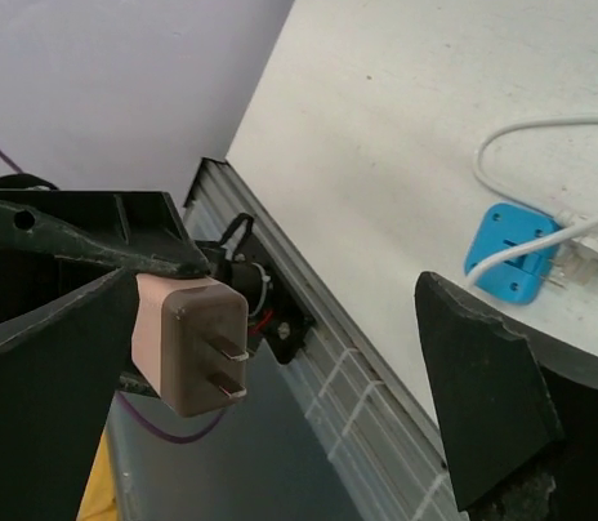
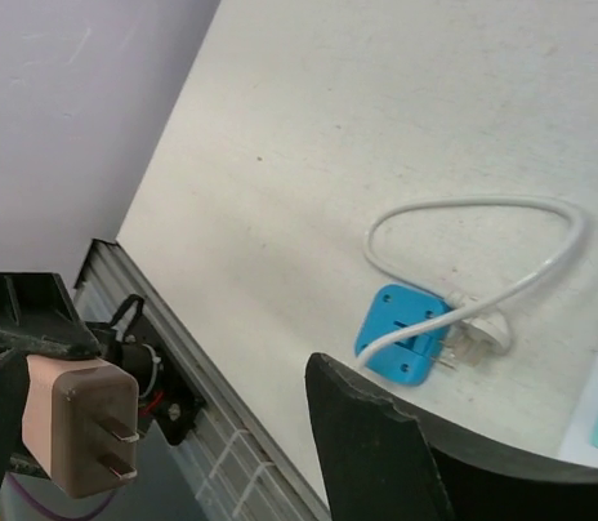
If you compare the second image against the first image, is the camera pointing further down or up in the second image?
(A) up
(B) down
(A) up
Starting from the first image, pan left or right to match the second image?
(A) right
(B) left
(A) right
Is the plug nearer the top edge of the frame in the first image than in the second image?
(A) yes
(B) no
(A) yes
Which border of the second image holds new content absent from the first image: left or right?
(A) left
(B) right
(B) right
